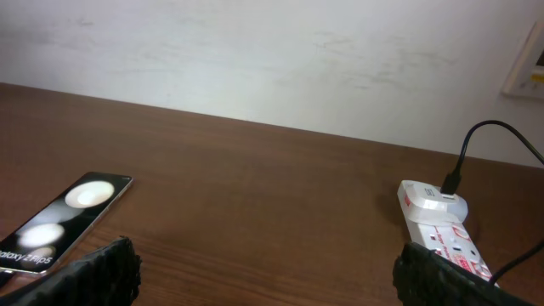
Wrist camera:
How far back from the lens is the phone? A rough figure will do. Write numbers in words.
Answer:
twenty-nine centimetres
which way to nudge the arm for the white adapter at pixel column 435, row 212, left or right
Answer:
right
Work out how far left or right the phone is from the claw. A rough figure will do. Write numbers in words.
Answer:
left twenty-five centimetres
